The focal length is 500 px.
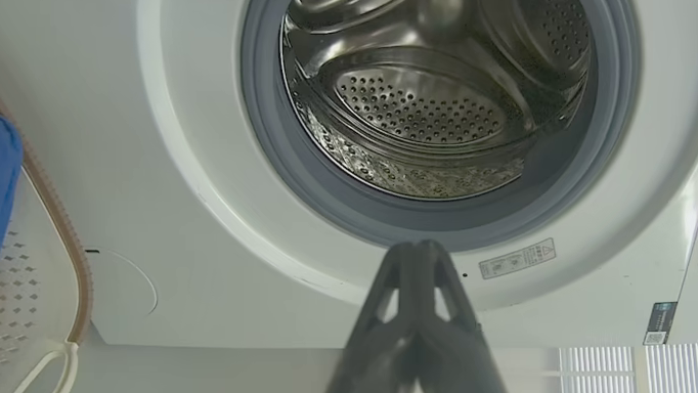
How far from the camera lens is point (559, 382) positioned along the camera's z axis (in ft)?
6.221

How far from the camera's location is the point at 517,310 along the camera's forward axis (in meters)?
0.532

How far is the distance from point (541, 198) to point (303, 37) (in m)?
0.509

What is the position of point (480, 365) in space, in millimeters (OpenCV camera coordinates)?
(20, 26, 73)

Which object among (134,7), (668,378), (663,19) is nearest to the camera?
(663,19)

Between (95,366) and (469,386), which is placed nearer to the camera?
(469,386)

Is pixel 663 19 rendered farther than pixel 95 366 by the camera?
No

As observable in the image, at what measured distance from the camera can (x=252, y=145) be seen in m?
0.510

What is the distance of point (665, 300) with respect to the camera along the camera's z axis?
489 millimetres

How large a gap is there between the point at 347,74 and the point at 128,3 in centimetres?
45.3

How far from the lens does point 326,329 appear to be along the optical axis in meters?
0.600

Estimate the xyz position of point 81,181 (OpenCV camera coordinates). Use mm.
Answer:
(-269, -14, 551)

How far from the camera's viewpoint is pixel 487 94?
0.817 metres

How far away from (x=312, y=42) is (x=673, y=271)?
62.4 cm

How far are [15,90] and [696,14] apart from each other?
59.1 cm

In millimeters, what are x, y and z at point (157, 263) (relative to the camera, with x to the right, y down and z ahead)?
(-214, 76, 596)

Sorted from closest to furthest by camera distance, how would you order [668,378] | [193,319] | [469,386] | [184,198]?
[469,386]
[184,198]
[193,319]
[668,378]

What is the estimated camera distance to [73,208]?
575mm

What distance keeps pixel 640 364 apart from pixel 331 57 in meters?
1.724

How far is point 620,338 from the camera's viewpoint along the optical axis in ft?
1.718

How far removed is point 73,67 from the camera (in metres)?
0.481

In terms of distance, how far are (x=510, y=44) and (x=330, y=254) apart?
1.452 feet

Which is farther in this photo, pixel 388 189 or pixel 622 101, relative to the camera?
pixel 388 189
